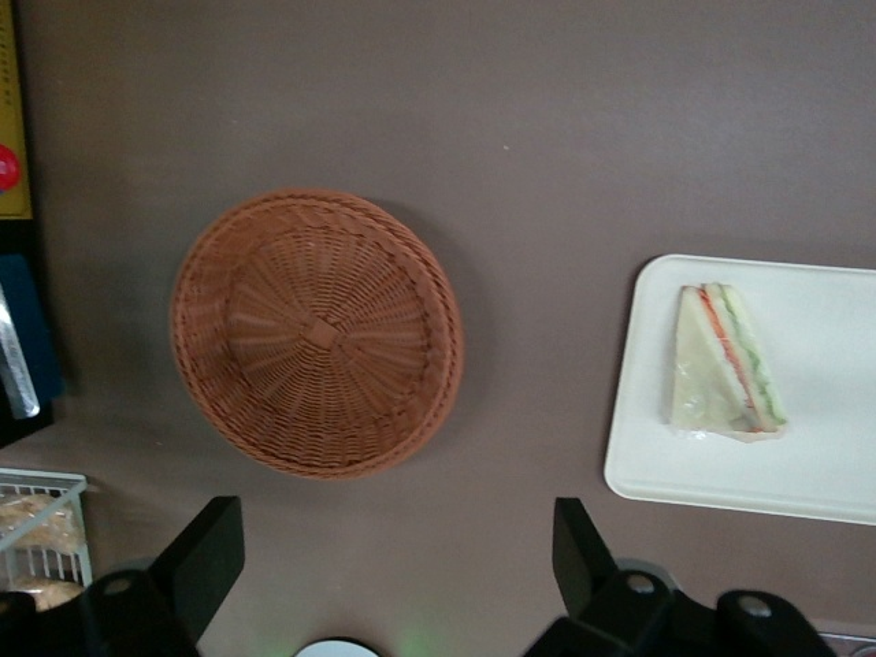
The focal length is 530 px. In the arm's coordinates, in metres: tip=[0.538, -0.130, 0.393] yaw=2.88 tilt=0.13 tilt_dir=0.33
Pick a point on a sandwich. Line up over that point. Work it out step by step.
Sandwich: at (724, 364)
Going straight down, the gripper lands at: (469, 295)
Gap right in the picture ≈ 0.228 m
Gap up in the picture ≈ -0.048 m
Picture right, in the arm's axes = (cos(yaw), sin(yaw)) = (cos(2.88), sin(2.88)) = (-0.966, 0.259)
Picture up, in the arm's axes = (-sin(yaw), cos(yaw)) = (-0.259, -0.966)
Move = gap right * picture right + gap up * picture up = 0.228 * (-0.966, 0.259) + (-0.048) * (-0.259, -0.966) = (-0.208, 0.105) m
Target = tip + move = (0.538, -0.130) + (-0.208, 0.105) = (0.330, -0.025) m
Distance to move = sqrt((-0.208)^2 + 0.105^2) = 0.233 m
Lined up before the move (within 0.02 m)? 0.233 >= 0.02, so no
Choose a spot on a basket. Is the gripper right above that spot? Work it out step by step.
Basket: at (315, 333)
Going straight down, the gripper lands at: (469, 295)
Gap right in the picture ≈ -0.159 m
Gap up in the picture ≈ -0.039 m
Picture right, in the arm's axes = (cos(yaw), sin(yaw)) = (cos(2.88), sin(2.88)) = (-0.966, 0.259)
Picture up, in the arm's axes = (-sin(yaw), cos(yaw)) = (-0.259, -0.966)
Move = gap right * picture right + gap up * picture up = -0.159 * (-0.966, 0.259) + (-0.039) * (-0.259, -0.966) = (0.164, -0.004) m
Target = tip + move = (0.538, -0.130) + (0.164, -0.004) = (0.702, -0.134) m
Distance to move = sqrt(0.164^2 + (-0.004)^2) = 0.164 m
Lined up (within 0.02 m)? 0.164 >= 0.02, so no
